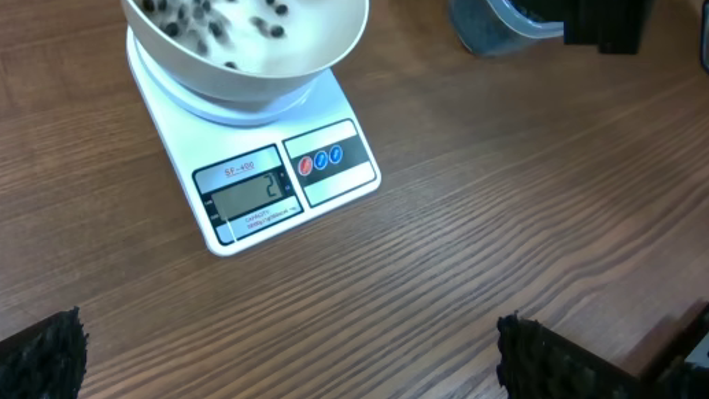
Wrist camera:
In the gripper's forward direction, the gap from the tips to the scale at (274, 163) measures 9.0 inches.
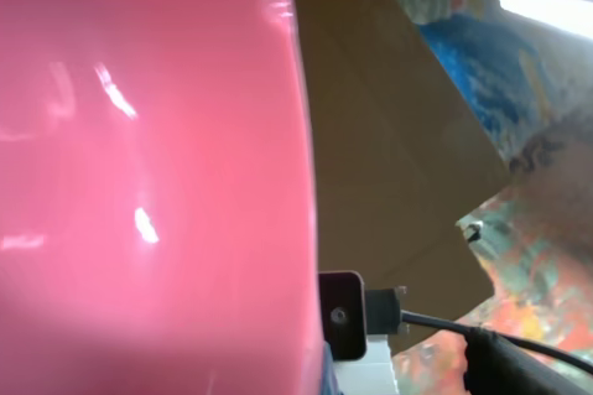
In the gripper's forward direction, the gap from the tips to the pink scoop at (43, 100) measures 3.1 inches.
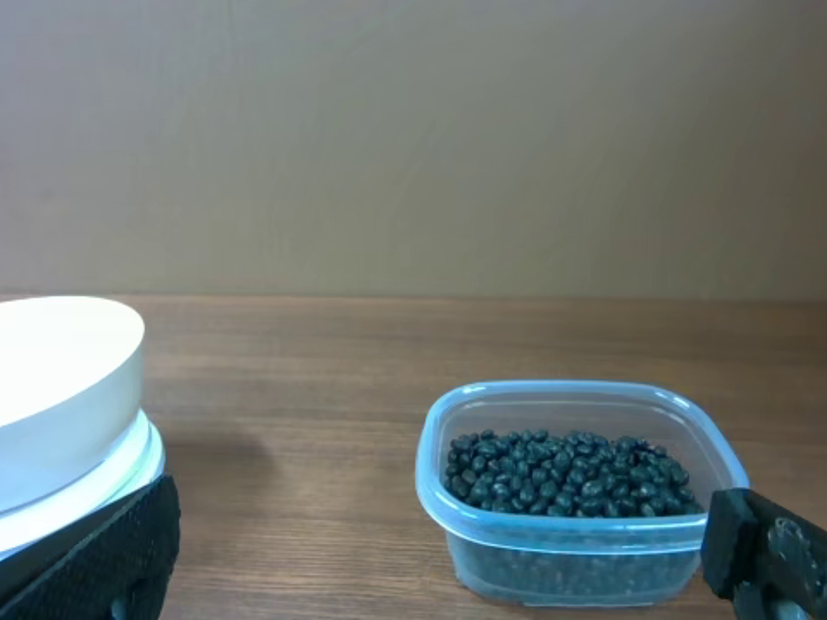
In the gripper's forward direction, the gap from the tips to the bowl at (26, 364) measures 10.2 inches.
